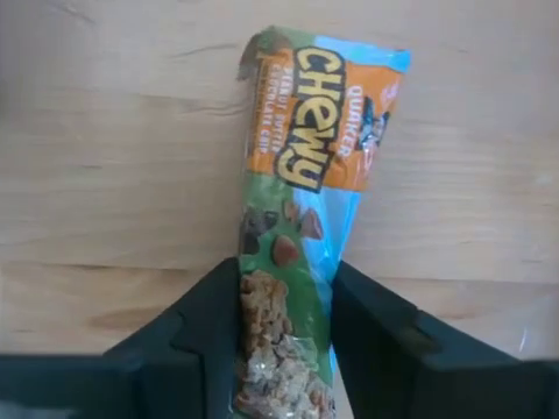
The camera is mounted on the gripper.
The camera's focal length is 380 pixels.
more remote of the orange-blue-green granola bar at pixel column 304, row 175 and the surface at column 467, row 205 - The surface at column 467, row 205
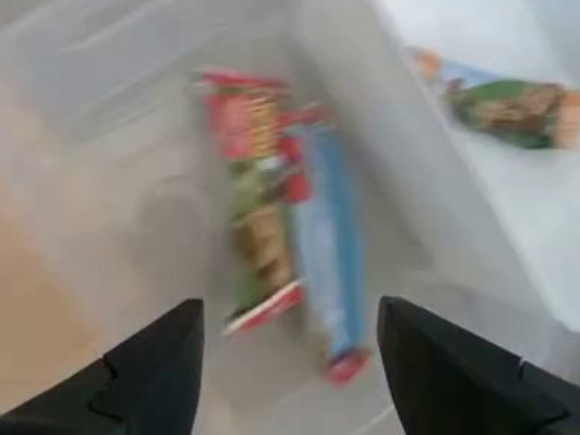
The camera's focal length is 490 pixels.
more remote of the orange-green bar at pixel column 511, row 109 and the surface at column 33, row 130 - The orange-green bar at pixel column 511, row 109
